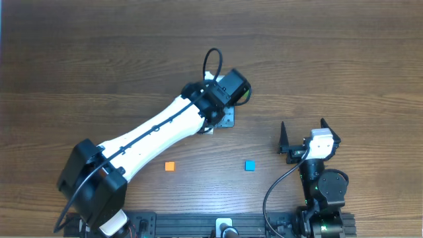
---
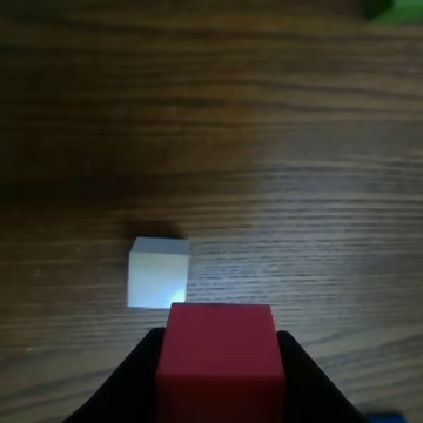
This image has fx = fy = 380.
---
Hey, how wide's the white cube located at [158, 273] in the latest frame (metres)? 0.027 metres.
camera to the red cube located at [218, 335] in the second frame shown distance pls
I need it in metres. 0.085 metres.
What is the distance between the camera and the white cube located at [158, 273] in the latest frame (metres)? 0.174 metres.
